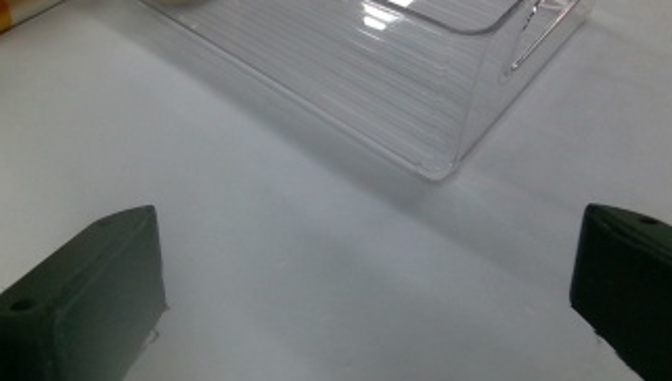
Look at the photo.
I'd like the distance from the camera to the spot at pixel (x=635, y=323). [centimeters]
Around 8.0 cm.
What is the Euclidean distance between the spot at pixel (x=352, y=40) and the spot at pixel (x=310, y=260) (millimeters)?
It comes to 132 mm.
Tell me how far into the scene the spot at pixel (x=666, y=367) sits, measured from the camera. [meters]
0.075 m or so.
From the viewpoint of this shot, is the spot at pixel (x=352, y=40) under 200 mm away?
no
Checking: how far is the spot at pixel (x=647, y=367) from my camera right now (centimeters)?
Its depth is about 7.9 cm.
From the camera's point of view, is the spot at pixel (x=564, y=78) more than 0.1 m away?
yes
